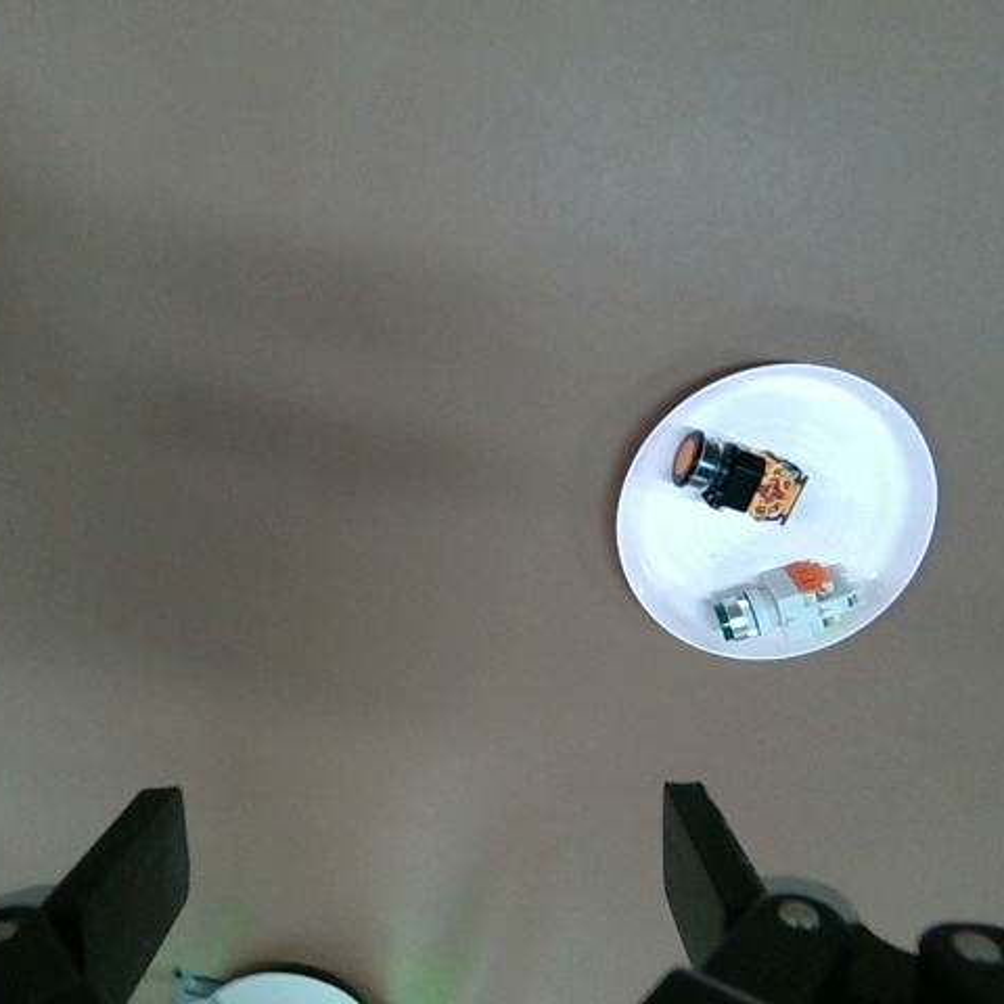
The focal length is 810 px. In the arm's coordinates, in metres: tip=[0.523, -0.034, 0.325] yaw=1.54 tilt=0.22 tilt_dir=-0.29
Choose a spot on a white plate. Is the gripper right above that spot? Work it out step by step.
White plate: pixel (864, 513)
Spot straight below the gripper: (485, 424)
Offset right in the picture ~ 0.226 m
Offset up in the picture ~ -0.054 m
Picture right, in the arm's axes = (cos(yaw), sin(yaw)) = (cos(1.54), sin(1.54)) = (0.031, 1.000)
Picture up, in the arm's axes = (-sin(yaw), cos(yaw)) = (-1.000, 0.031)
Move = offset right * picture right + offset up * picture up = 0.226 * (0.031, 1.000) + (-0.054) * (-1.000, 0.031) = (0.061, 0.224) m
Target = tip + move = (0.523, -0.034) + (0.061, 0.224) = (0.584, 0.190) m
Distance to move = sqrt(0.061**2 + 0.224**2) = 0.232 m
Lined up (within 0.02 m)? 0.232 >= 0.02, so no
